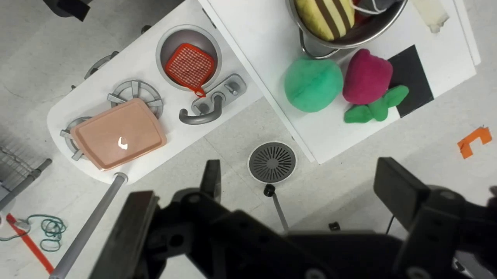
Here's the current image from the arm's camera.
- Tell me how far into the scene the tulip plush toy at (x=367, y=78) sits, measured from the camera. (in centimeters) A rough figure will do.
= 33
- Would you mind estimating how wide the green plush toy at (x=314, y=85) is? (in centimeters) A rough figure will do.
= 7
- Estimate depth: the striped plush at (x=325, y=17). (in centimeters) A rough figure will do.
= 29
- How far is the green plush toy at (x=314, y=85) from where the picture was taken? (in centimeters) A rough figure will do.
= 31
